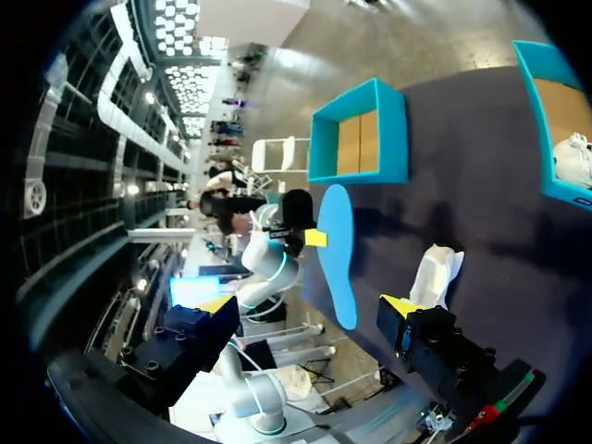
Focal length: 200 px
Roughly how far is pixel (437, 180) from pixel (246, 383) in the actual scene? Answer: Around 758 mm.
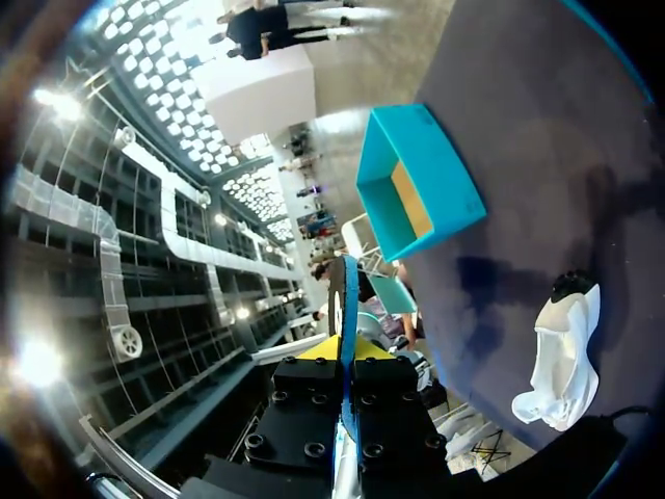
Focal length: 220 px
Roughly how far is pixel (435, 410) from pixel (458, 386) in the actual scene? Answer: Around 2905 mm.
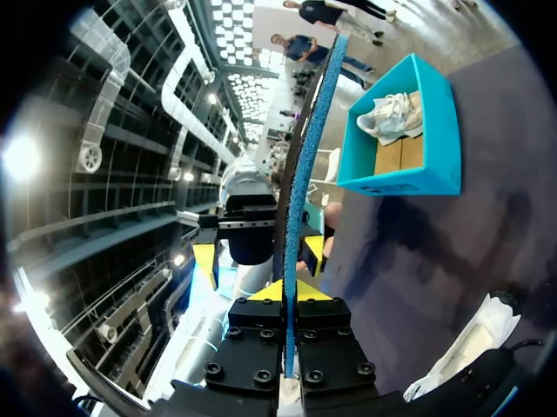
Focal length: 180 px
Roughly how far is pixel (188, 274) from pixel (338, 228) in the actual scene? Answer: Around 7101 mm.
